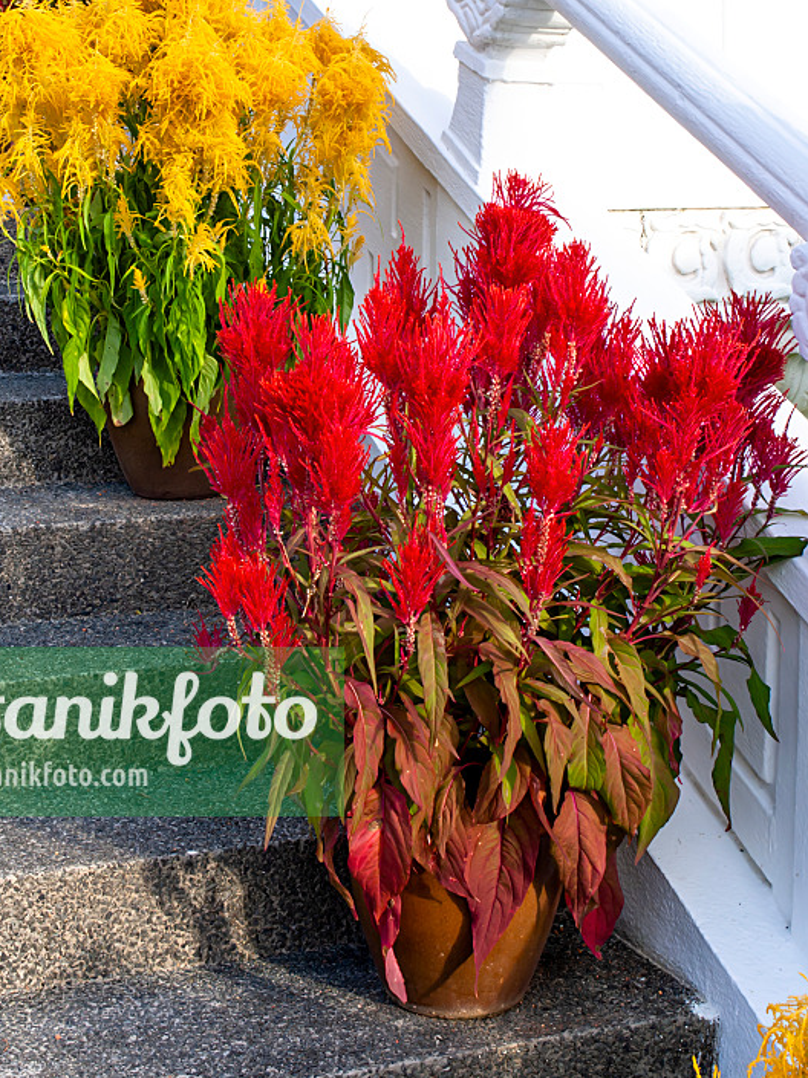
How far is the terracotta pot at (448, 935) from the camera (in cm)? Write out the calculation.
Opposite edges: (351, 892), (561, 892)
Actual size ≈ 25.1 cm
Size in pixels = 561 − 351 = 210 px
Focal length ≈ 1420 px
Distance = focal length × actual size ÷ size in pixels = 1420 × 25.1 ÷ 210 = 169.7 cm
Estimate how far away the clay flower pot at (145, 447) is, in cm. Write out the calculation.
Opposite edges: (138, 386), (172, 499)
Actual size ≈ 21.7 cm
Size in pixels = √((172 − 138)² + (499 − 386)²) = 118 px
Distance = focal length × actual size ÷ size in pixels = 1420 × 21.7 ÷ 118 = 261.1 cm
